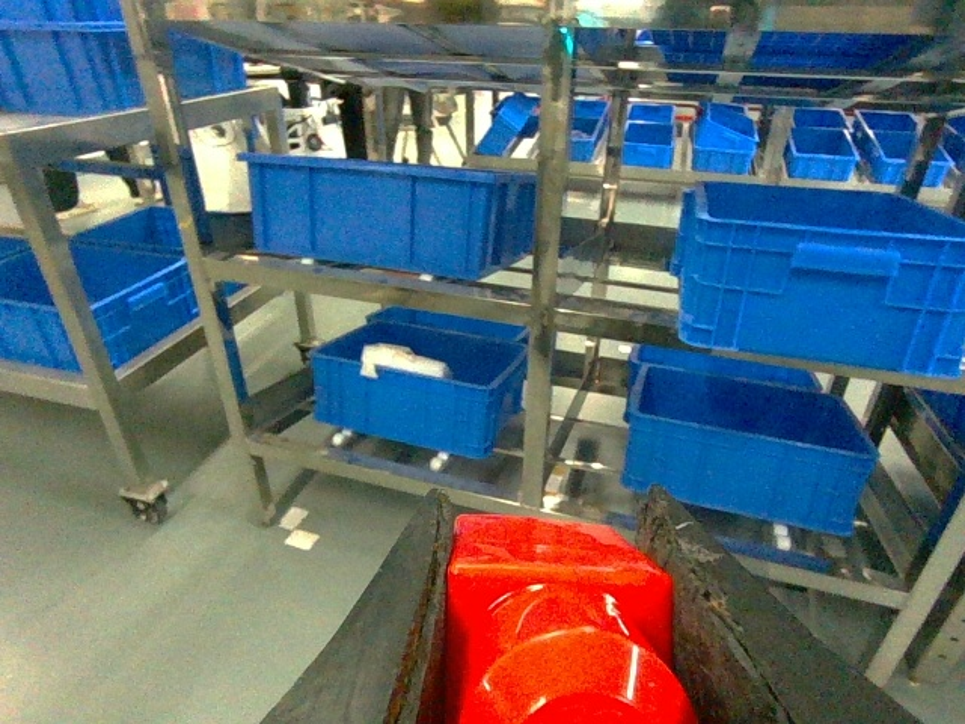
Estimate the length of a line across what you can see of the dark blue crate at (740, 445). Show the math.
Real span ≈ 41.1 cm
Edges: (630, 423), (871, 472)
Apparent span = √((871 - 630)² + (472 - 423)²) = 246 px
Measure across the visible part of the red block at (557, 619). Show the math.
Real span ≈ 2.9 cm
Edges: (447, 619), (671, 619)
Apparent span = 671 - 447 = 224 px
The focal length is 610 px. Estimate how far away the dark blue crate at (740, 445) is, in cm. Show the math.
Depth = focal length · real span / apparent span = 610 · 41.1 / 246 = 101.9 cm
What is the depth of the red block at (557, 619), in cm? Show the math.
Depth = focal length · real span / apparent span = 610 · 2.9 / 224 = 7.9 cm
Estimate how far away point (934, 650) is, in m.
1.089
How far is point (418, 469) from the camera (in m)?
1.234
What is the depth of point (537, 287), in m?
0.901
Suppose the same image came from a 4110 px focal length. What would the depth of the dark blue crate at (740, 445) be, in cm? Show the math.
Depth = focal length · real span / apparent span = 4110 · 41.1 / 246 = 686.7 cm
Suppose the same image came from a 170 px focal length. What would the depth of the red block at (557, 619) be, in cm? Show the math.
Depth = focal length · real span / apparent span = 170 · 2.9 / 224 = 2.2 cm
